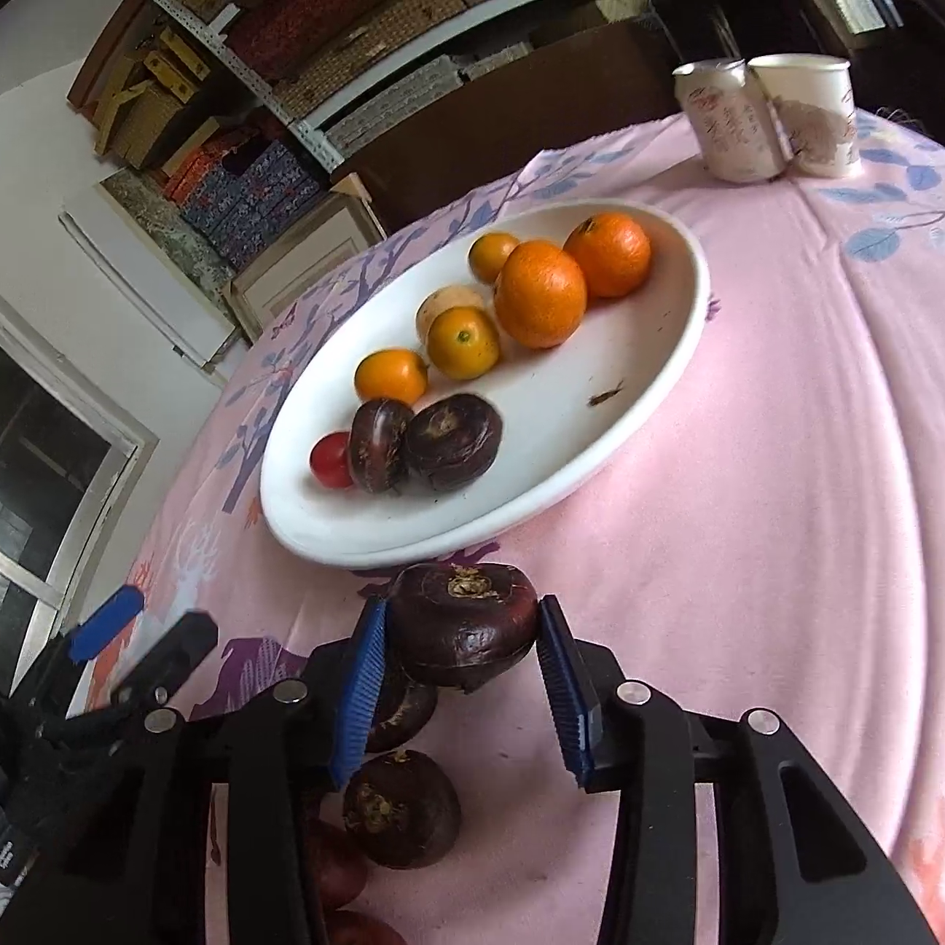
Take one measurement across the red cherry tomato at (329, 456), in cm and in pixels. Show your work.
True span ≈ 2.6 cm
Edge pixels: (328, 435), (332, 487)
Span in the image = √((332 - 328)² + (487 - 435)²) = 52 px
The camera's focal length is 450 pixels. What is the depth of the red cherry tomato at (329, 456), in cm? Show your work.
Distance from the camera = focal length · true span / span in the image = 450 · 2.6 / 52 = 22.5 cm
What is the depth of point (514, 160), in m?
0.838
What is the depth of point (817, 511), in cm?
10.4
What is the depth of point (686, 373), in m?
0.160
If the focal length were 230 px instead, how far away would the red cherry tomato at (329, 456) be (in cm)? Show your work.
Distance from the camera = focal length · true span / span in the image = 230 · 2.6 / 52 = 11.5 cm
